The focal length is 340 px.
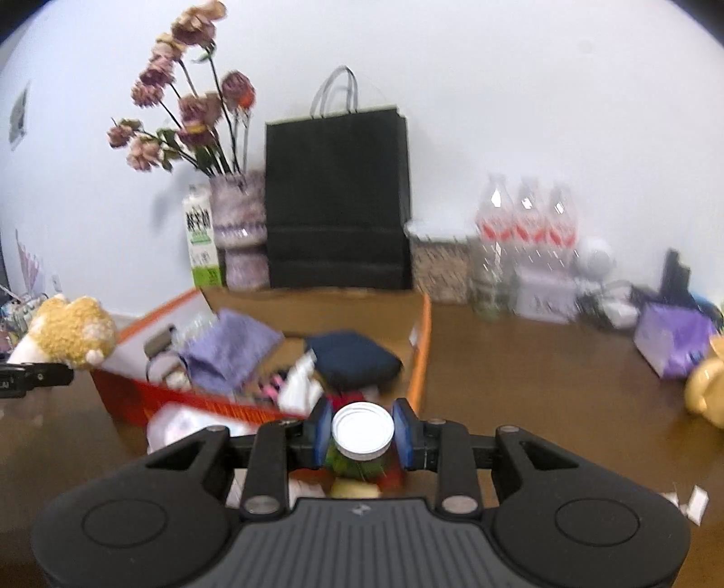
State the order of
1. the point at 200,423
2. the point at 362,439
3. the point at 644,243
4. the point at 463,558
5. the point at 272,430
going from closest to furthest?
the point at 463,558 < the point at 272,430 < the point at 362,439 < the point at 200,423 < the point at 644,243

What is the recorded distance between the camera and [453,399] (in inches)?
12.90

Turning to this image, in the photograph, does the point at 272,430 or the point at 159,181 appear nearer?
the point at 272,430

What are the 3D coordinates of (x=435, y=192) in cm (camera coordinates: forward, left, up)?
(59.3, -13.7, 25.5)

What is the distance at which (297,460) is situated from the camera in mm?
92

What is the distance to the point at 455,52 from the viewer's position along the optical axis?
456 mm

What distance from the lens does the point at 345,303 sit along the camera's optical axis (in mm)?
423

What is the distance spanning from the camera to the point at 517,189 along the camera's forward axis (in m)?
0.535

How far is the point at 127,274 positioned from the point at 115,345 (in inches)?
37.46

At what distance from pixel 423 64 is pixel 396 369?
56.7 cm

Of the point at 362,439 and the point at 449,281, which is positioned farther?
the point at 449,281

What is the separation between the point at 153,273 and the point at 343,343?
832 mm

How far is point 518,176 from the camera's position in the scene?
0.531 meters

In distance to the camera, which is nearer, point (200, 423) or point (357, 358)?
point (200, 423)

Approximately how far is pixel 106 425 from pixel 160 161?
0.512 meters

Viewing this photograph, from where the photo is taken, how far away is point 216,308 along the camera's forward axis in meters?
0.472

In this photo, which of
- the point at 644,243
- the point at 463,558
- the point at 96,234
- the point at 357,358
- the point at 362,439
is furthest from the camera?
the point at 96,234

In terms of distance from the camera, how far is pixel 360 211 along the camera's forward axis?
0.535 metres

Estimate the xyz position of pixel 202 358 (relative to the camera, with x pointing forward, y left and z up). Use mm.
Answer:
(326, 168, -33)

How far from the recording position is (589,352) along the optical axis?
391mm

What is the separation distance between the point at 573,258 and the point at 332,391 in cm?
49.7

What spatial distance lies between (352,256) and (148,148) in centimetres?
45.9

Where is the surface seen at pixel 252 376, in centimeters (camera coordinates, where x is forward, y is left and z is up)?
(37.2, 12.7, -5.7)
